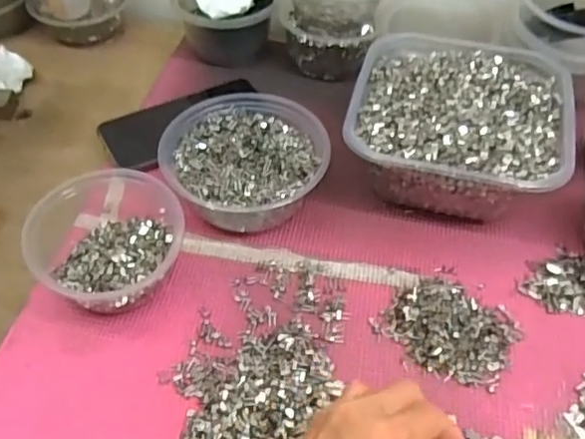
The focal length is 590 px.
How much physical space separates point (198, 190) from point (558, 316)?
288 millimetres

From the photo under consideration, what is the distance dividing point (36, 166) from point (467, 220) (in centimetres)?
39.8

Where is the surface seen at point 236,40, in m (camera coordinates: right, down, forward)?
(-0.061, -0.196, 0.641)

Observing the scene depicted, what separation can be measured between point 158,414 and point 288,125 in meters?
0.258

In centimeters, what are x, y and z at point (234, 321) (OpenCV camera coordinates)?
(-4.3, 7.6, 43.5)

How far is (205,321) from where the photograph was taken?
17.15 inches

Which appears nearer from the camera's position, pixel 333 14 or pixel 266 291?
pixel 266 291

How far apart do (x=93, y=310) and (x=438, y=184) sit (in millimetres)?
276

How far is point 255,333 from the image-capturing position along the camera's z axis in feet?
1.400

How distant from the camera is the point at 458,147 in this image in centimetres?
44.2

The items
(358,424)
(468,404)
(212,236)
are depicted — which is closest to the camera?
(358,424)

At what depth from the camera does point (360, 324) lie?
435mm

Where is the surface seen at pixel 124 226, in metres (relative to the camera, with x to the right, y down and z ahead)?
(-0.134, 0.006, 0.464)

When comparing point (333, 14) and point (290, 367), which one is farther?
point (333, 14)

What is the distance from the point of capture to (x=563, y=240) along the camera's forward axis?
1.599ft

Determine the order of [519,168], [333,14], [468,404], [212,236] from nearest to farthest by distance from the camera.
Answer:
[468,404], [519,168], [212,236], [333,14]

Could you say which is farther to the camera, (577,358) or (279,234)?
(279,234)

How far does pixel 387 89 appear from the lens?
50.9cm

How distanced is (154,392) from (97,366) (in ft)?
0.160

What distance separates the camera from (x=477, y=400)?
40.0 centimetres

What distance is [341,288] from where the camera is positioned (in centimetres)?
45.6

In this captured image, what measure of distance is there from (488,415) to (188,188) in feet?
0.892

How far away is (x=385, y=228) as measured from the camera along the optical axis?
499mm
